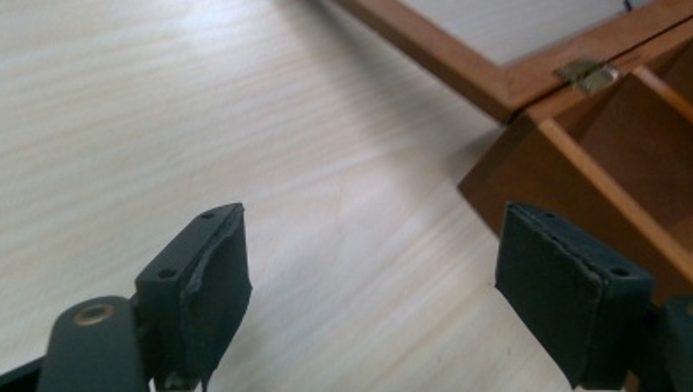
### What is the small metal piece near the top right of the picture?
A brass-coloured hinge

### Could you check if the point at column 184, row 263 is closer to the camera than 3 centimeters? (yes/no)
no

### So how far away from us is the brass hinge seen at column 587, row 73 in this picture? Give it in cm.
approximately 15.0 centimeters

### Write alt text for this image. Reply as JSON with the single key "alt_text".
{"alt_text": "Black gripper jaws above a light wood-grain tabletop beside an open brown wooden box"}

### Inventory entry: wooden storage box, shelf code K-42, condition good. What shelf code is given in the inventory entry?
K-42

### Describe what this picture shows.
Two dark gripper fingers are held over a pale wood-grain surface, with an open, hinged brown wooden box at the right.

